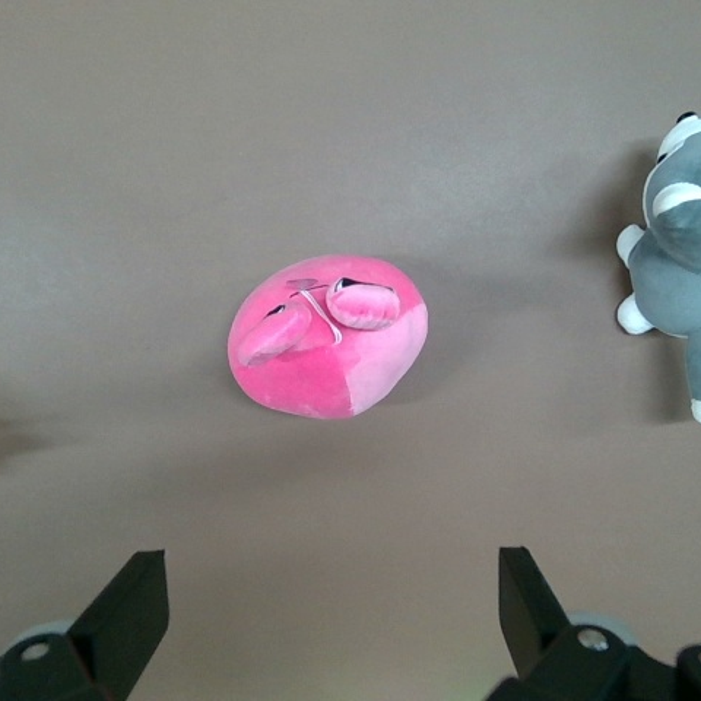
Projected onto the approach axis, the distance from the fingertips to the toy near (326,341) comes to 298 millimetres.
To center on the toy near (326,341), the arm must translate left.
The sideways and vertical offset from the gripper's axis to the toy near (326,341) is 21 millimetres left and 35 millimetres up.
